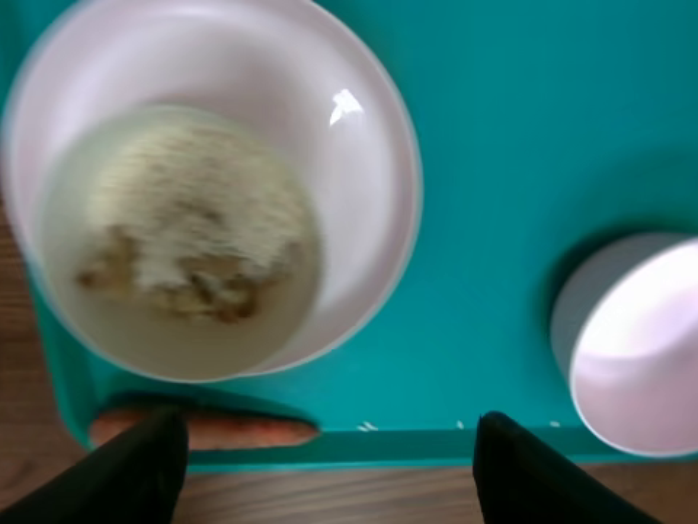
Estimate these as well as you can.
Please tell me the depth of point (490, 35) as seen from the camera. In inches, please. It's 8.7 in away.
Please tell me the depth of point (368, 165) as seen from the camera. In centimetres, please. Somewhere near 22.6 cm.
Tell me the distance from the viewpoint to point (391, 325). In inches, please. Estimated at 10.5 in.
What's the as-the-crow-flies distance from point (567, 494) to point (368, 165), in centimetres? approx 18.1 cm
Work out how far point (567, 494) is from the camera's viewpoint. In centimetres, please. About 6.3 cm from the camera.
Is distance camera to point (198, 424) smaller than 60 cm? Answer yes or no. Yes.
